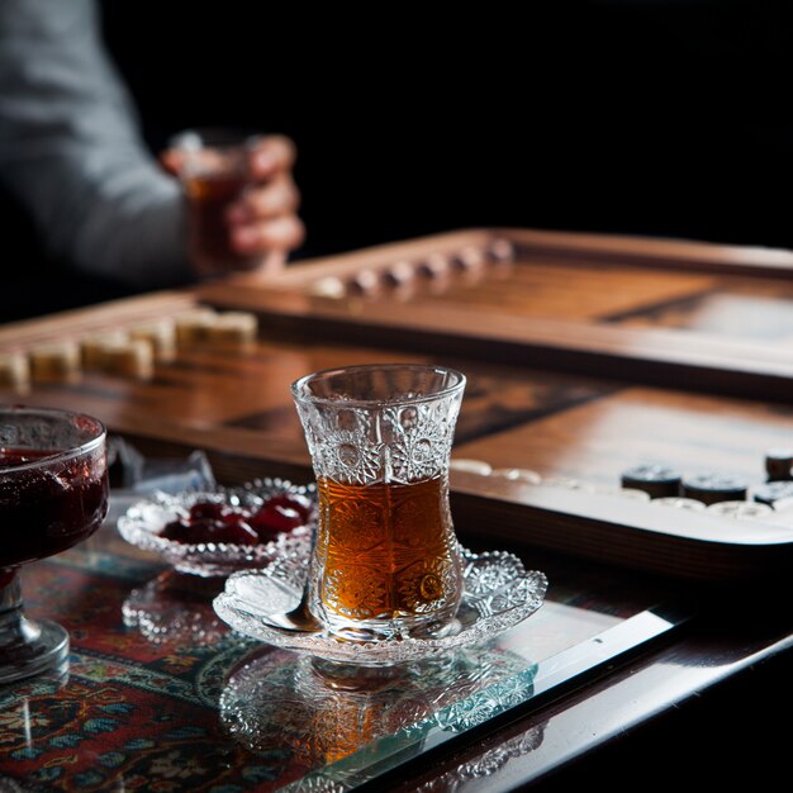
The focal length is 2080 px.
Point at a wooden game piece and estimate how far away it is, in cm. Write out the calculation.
Location: (740, 509)
Opposite edges: (707, 508), (773, 511)
Size in pixels = √((773 - 707)² + (511 - 508)²) = 66 px
Physical size ≈ 2.6 cm
Depth = focal length · physical size / size in pixels = 2080 · 2.6 / 66 = 81.9 cm
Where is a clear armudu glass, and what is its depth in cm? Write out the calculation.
Location: (383, 498)
Opposite edges: (378, 366), (388, 637)
Size in pixels = √((388 - 378)² + (637 - 366)²) = 271 px
Physical size ≈ 9.2 cm
Depth = focal length · physical size / size in pixels = 2080 · 9.2 / 271 = 70.6 cm
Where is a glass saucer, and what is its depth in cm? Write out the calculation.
Location: (471, 626)
Opposite edges: (218, 613), (542, 601)
Size in pixels = √((542 - 218)² + (613 - 601)²) = 324 px
Physical size ≈ 11.2 cm
Depth = focal length · physical size / size in pixels = 2080 · 11.2 / 324 = 71.9 cm
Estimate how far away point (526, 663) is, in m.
0.70
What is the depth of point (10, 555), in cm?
69.9
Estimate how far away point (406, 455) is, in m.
0.70
